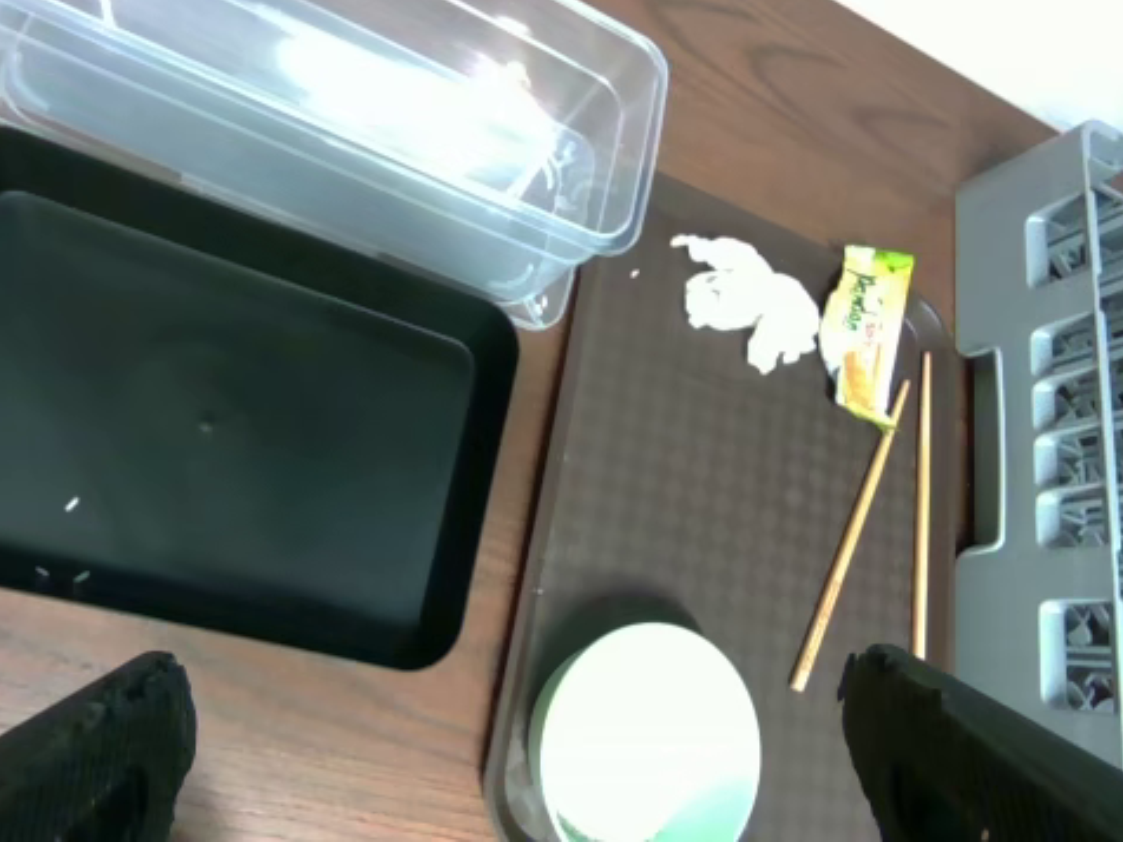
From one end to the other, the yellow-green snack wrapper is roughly 12 cm.
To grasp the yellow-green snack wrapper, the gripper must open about 5 cm.
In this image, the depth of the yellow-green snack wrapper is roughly 52 cm.
